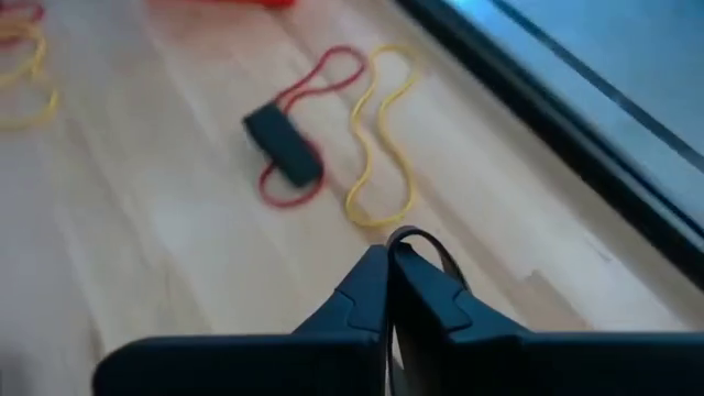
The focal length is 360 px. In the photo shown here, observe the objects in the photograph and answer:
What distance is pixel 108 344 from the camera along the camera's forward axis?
16.7 cm

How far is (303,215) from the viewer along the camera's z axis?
204mm

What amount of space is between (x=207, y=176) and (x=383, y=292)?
172 millimetres

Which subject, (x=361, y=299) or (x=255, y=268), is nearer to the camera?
(x=361, y=299)

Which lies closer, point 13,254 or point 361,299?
point 361,299

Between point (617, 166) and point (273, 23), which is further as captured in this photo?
point (273, 23)

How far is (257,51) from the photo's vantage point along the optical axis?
26.1 cm

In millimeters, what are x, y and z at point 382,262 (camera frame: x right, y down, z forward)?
(6, 16, 88)

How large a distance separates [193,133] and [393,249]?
0.586ft

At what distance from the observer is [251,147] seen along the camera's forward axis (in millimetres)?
223

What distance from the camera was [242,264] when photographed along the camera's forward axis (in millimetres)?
189

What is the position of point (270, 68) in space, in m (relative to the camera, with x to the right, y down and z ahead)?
(-0.063, -0.093, 0.254)

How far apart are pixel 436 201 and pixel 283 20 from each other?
0.188 m

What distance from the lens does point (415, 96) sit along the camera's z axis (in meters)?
0.251

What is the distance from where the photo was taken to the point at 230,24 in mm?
272

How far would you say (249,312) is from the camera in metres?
0.178

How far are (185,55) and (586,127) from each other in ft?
0.916
